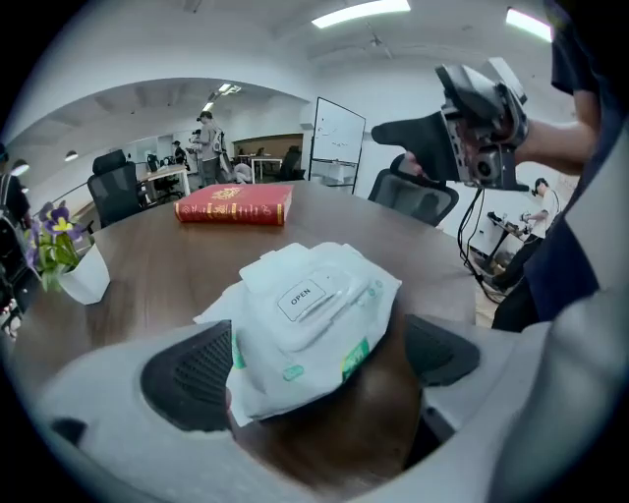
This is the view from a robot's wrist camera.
Q1. Give me the depth of point <240, 167>. (Unit: centimetres) Round it.
A1. 319 cm

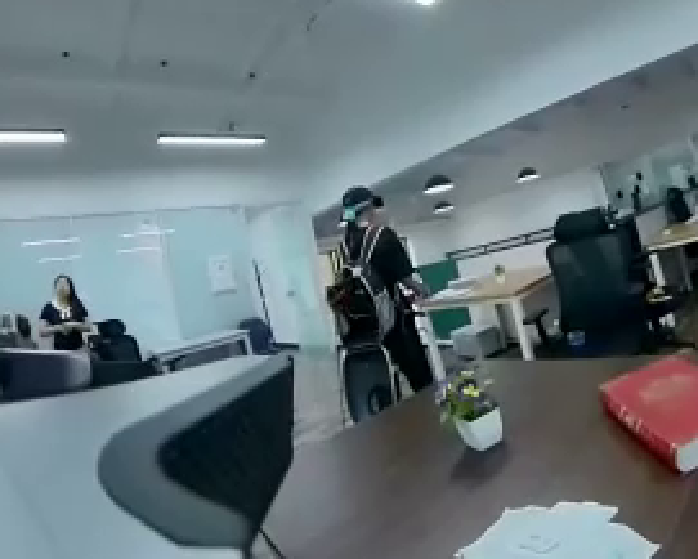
Q2. Give me the depth of point <433, 137>. (Unit: centimetres) Round it.
A2. 398 cm

